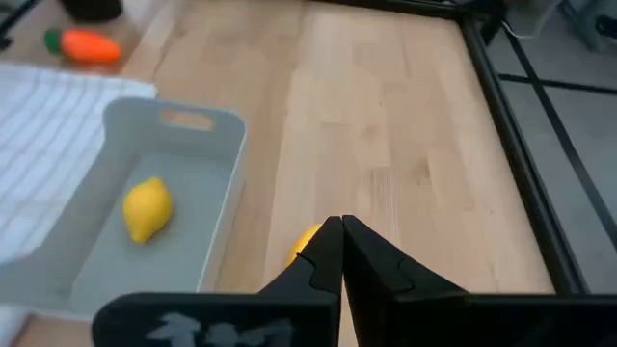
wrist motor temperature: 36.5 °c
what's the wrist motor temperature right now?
36.5 °c
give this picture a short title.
robot gripper over a wooden table
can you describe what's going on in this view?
a black gripper is over a light wooden tabletop, partly covering something yellow. to the left there's a grey bin with a yellow lemon-like item inside, next to a pale striped cloth. an orange carrot-like object with a green end lies near the top left.
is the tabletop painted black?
no, it's a light wood surface.
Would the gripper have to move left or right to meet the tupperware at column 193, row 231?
For alignment with the tupperware at column 193, row 231, the direction of travel is left.
